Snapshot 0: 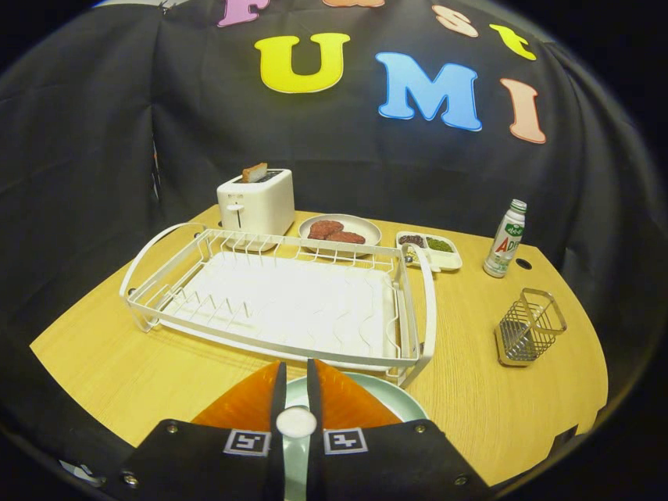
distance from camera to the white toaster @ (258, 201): 47.6 cm.
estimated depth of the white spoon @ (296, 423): 7.3 cm.
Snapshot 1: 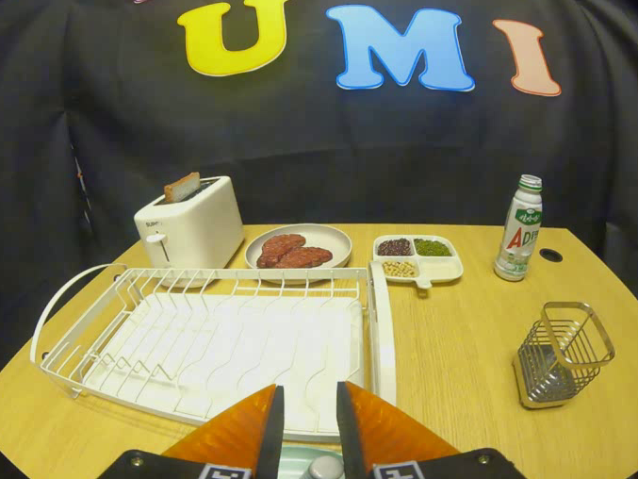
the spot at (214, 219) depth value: 52.5 cm.
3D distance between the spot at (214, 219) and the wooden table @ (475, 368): 48.3 cm.
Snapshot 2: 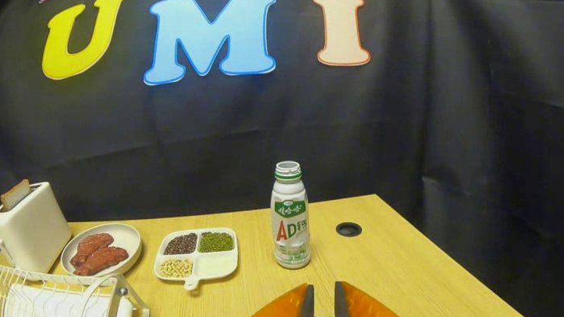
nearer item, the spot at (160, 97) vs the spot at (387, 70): The spot at (160, 97).
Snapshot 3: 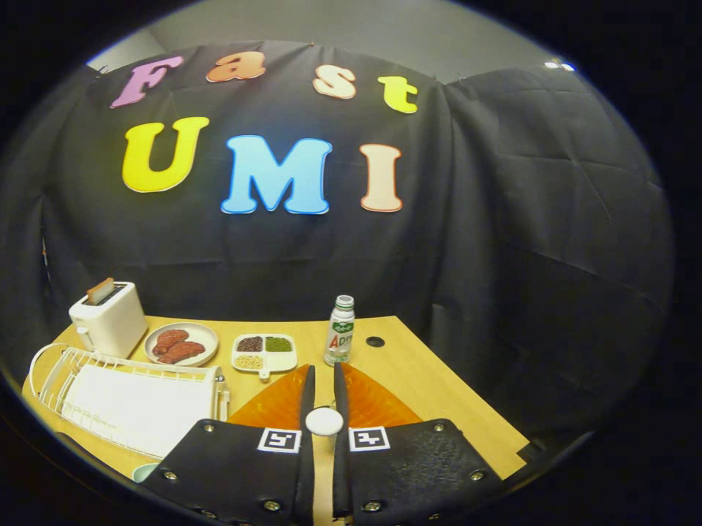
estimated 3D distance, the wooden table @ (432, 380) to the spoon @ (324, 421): 50.5 cm.
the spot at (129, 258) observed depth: 54.0 cm.
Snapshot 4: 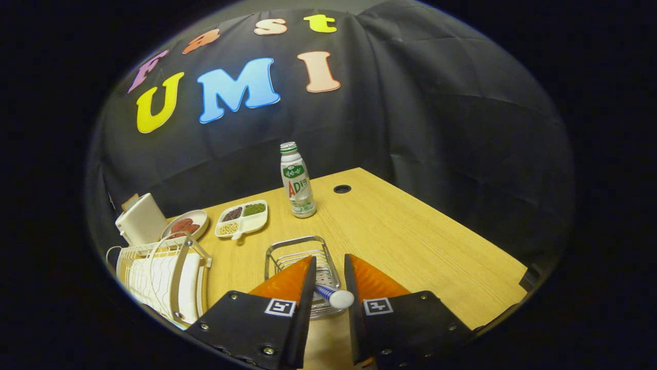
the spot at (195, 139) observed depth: 48.6 cm.
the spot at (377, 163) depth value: 84.5 cm.
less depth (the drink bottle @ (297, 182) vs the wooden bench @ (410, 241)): The wooden bench.
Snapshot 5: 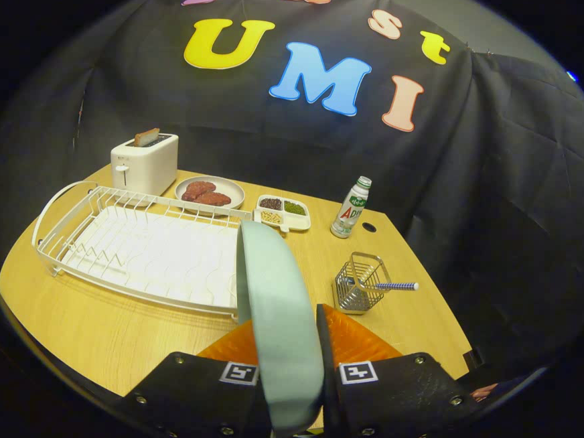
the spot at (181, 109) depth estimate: 64.3 cm.
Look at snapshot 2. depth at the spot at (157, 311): 30.1 cm.
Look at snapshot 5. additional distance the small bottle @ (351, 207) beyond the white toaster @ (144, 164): 15.5 cm.
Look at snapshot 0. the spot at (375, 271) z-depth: 49.5 cm.
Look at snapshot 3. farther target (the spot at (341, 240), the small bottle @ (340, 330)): The spot at (341, 240).
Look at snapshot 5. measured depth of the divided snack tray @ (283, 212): 62.8 cm.
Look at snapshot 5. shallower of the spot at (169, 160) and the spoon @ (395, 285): The spoon @ (395, 285).
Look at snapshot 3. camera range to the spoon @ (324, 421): 7.5 cm.
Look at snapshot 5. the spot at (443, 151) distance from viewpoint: 83.7 cm.
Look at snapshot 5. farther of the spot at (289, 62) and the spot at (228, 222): The spot at (289, 62).
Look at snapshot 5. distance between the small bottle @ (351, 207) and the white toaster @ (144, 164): 52.6 cm.
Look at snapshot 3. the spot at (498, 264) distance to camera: 74.2 cm.
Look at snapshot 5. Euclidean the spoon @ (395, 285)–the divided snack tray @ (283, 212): 39.7 cm.
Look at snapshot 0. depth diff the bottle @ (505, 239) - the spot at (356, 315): 8.2 cm.
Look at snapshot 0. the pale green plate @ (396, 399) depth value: 22.6 cm.
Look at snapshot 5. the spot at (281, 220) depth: 59.3 cm.
